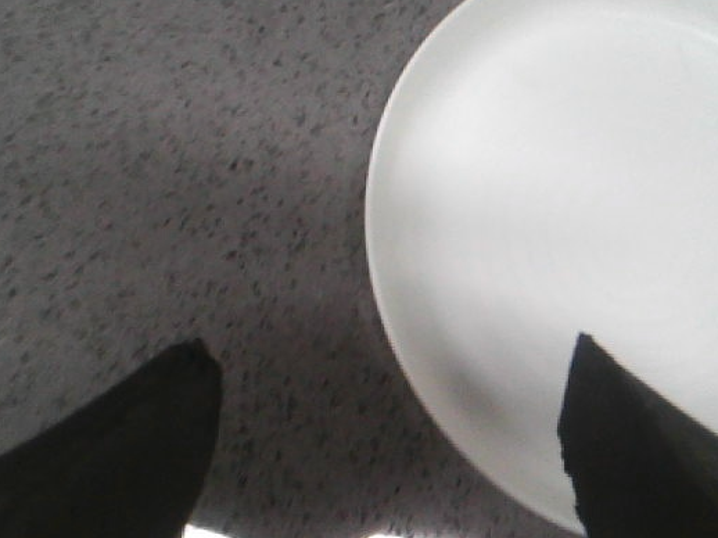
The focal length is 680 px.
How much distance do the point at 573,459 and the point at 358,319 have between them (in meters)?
0.109

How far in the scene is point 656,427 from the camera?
0.086 metres

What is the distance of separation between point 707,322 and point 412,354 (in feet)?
0.330

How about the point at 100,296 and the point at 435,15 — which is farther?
the point at 435,15

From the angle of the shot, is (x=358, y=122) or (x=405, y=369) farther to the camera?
(x=358, y=122)

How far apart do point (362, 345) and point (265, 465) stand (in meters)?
0.044

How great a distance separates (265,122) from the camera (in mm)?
223

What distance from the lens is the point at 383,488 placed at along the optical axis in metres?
0.204

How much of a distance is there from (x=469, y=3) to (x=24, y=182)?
15.0 cm

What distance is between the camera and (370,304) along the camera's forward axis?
215 millimetres

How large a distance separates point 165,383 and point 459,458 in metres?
0.130

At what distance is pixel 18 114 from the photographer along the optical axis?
0.217 metres

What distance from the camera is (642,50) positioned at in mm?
240

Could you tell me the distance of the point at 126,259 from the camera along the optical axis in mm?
211

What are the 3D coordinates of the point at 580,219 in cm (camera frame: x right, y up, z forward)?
(7.4, 1.7, 22.5)

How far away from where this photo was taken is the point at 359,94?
0.229 m

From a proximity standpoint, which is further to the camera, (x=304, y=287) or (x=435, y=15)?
(x=435, y=15)

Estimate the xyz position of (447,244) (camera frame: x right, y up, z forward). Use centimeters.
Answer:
(2.8, 0.8, 21.8)

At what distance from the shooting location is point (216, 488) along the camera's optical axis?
200 mm

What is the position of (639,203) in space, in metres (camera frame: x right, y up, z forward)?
(0.096, 0.022, 0.228)

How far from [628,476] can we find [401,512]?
12.1 cm
